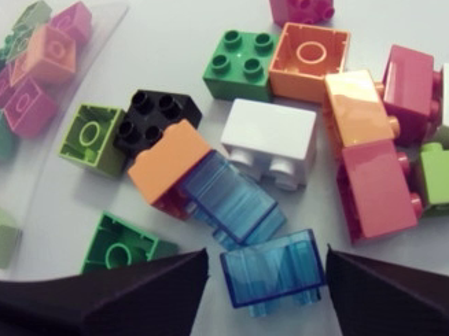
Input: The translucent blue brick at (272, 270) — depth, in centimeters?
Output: 10.2 centimeters
